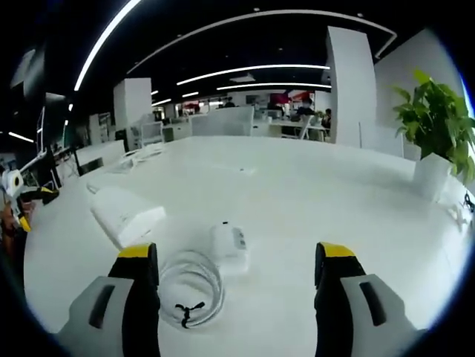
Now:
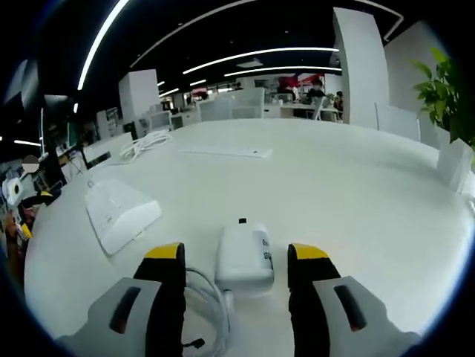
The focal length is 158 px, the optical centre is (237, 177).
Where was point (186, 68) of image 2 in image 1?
[180, 80]
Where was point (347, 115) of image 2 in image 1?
[334, 132]
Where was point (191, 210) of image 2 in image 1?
[190, 214]
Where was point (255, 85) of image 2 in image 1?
[246, 100]
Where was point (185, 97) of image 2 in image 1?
[176, 108]
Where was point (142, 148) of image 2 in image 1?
[140, 159]
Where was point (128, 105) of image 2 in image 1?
[122, 111]
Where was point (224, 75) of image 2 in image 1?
[216, 88]
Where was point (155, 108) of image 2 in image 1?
[147, 118]
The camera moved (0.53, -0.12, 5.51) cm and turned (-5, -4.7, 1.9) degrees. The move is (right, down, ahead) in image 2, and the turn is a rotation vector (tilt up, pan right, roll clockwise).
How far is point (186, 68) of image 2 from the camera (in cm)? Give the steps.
Match in image 1: (180, 80)
Lens distortion: too large to triangulate
Depth ≈ 391.0 cm
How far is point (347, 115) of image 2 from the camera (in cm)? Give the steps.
Match in image 1: (334, 132)
Lens distortion: too large to triangulate
Depth ≈ 180.8 cm
